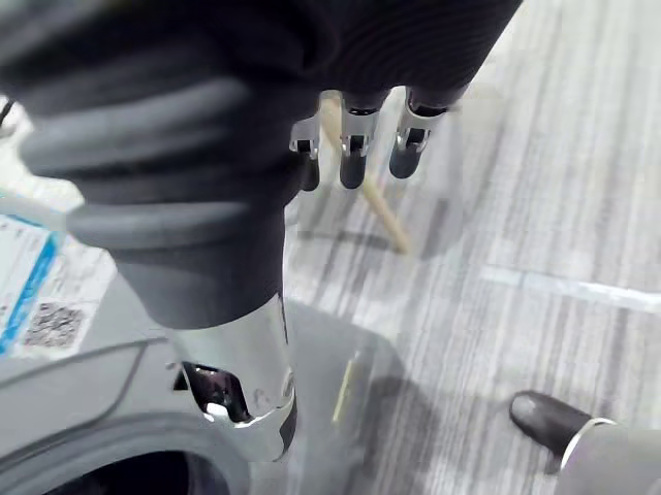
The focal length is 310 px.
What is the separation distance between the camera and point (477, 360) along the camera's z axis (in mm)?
520

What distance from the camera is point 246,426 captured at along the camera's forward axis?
66 millimetres

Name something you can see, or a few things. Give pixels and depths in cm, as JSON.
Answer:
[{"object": "chair leg", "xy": [386, 216], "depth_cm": 52.0}]

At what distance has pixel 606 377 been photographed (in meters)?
0.444

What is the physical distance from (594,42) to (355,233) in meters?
0.596

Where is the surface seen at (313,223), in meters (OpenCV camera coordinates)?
(-0.019, -0.087, 0.765)

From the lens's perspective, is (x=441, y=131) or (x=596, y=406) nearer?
(x=596, y=406)

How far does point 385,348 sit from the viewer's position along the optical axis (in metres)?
0.590

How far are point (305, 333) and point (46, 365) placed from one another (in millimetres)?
232

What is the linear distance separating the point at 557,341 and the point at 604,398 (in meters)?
0.091

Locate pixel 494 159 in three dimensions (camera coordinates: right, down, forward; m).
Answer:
(0.340, -0.196, 0.618)

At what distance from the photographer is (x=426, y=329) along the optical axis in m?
0.571

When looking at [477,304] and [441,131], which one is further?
[441,131]

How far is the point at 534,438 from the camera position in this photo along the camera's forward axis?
0.453 metres

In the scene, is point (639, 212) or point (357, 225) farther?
point (357, 225)

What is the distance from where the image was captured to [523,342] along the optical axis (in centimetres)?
50.1

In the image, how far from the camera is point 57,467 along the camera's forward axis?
6.75 inches

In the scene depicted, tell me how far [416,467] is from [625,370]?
0.337 m
